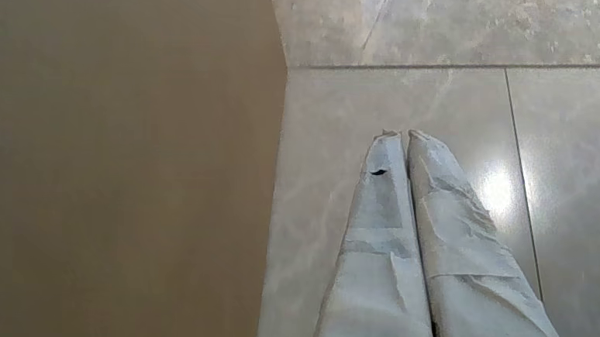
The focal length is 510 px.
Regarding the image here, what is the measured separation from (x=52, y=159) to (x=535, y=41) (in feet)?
2.95

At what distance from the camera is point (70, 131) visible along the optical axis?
30.1 cm

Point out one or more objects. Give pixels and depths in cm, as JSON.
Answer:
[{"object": "brown door", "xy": [58, 159], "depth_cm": 28.9}]

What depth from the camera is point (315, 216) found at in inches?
31.40

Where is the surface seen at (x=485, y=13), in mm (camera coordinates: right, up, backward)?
(374, 312, -980)

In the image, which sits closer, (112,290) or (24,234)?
(24,234)

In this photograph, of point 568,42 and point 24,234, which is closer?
point 24,234

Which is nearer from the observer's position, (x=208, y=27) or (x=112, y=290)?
(x=112, y=290)

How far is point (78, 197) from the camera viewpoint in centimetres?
30.6

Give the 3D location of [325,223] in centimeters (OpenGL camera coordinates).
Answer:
(4.2, -8.7, -79.0)

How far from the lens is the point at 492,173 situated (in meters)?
0.79

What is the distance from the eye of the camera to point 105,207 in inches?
13.13

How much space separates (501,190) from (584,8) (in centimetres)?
47.1

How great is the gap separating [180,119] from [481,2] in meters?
0.78

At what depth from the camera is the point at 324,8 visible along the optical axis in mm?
1040

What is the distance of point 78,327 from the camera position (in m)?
0.30

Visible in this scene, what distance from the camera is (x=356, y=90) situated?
920 mm

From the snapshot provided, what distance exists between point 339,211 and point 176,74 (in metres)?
0.42
